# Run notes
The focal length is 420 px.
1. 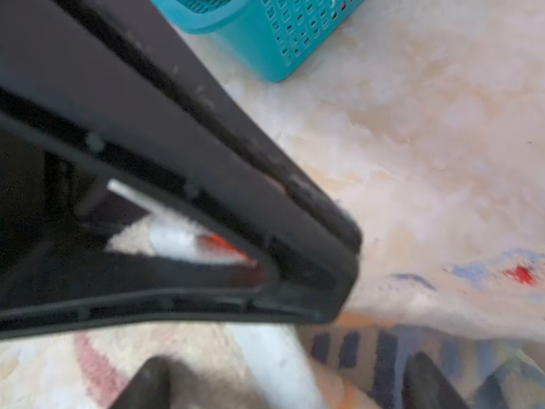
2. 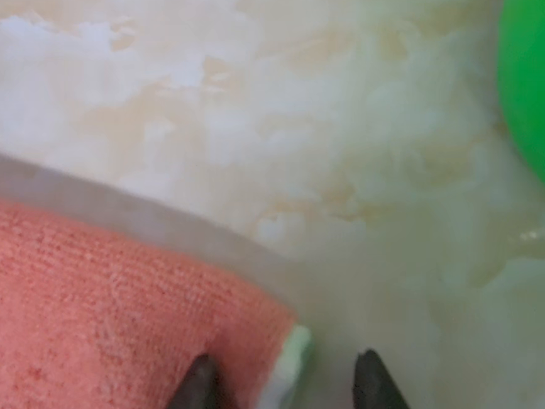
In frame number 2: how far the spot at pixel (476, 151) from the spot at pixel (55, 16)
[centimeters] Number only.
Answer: 11.9
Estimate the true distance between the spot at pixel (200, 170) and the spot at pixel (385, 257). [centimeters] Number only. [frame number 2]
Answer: 5.0
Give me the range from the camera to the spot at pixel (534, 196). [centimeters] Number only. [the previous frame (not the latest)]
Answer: 23.6
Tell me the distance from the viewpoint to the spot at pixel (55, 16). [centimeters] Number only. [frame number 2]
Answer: 11.5
